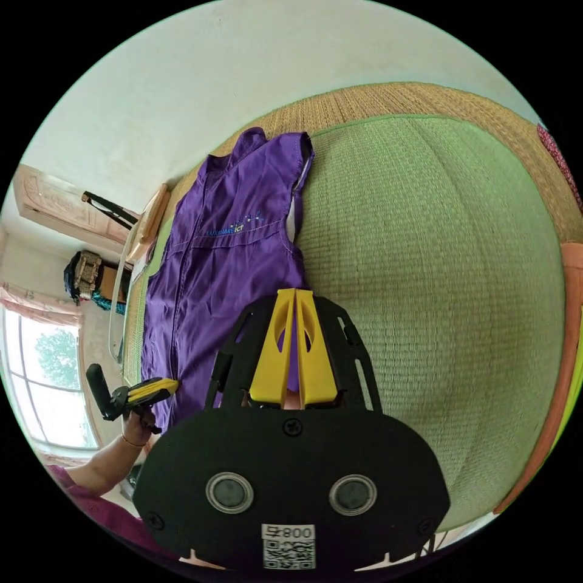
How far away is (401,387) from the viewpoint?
0.434 ft

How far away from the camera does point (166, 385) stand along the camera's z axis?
0.243m

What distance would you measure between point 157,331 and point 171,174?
714mm

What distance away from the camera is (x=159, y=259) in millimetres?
482

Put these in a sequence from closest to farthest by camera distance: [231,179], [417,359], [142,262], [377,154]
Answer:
[417,359]
[377,154]
[231,179]
[142,262]

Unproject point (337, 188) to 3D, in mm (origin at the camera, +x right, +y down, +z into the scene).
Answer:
(58, -148, 204)

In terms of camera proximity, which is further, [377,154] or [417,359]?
[377,154]

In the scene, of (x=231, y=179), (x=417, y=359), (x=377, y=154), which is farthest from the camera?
(x=231, y=179)

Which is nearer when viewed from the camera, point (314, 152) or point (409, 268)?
point (409, 268)

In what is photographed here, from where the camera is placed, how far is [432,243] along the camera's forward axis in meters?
0.140

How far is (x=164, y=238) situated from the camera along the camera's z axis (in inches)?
19.41

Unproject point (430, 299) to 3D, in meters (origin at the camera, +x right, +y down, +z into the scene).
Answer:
(0.130, 0.003, 0.135)

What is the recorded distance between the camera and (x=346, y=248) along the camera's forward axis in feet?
0.608

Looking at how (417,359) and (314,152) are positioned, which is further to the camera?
(314,152)

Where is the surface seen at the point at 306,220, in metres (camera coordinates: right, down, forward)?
(0.015, -0.102, 0.219)

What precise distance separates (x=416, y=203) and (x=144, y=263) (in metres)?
0.878

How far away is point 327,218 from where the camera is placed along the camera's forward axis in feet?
0.668

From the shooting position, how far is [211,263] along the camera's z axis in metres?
0.275

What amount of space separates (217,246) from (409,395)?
1.121ft

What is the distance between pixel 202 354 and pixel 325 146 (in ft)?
1.323

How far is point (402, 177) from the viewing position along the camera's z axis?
0.162m

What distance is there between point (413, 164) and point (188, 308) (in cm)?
42.5

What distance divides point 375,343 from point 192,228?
43.6 centimetres
